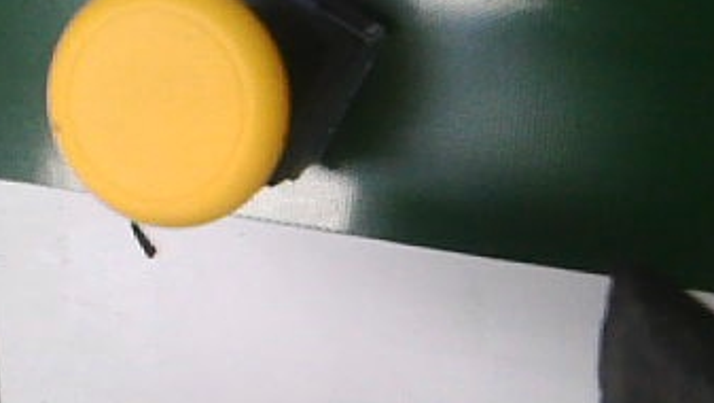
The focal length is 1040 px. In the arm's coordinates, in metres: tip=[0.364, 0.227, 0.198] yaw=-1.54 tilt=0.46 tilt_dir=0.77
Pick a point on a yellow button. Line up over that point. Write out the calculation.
Yellow button: at (170, 88)
Where the gripper would land: (471, 215)
Offset right in the picture ≈ -0.028 m
Offset up in the picture ≈ 0.030 m
Picture right, in the arm's axes = (cos(yaw), sin(yaw)) = (cos(-1.54), sin(-1.54)) = (0.031, -1.000)
Picture up, in the arm's axes = (-sin(yaw), cos(yaw)) = (1.000, 0.031)
Move = offset right × picture right + offset up × picture up = -0.028 × (0.031, -1.000) + 0.030 × (1.000, 0.031) = (0.029, 0.029) m
Goal = tip + move = (0.364, 0.227) + (0.029, 0.029) = (0.393, 0.256) m
Distance to move = √(0.029² + 0.029²) = 0.041 m
Lined up to begin with (within 0.02 m)? 0.041 ≥ 0.02, so no
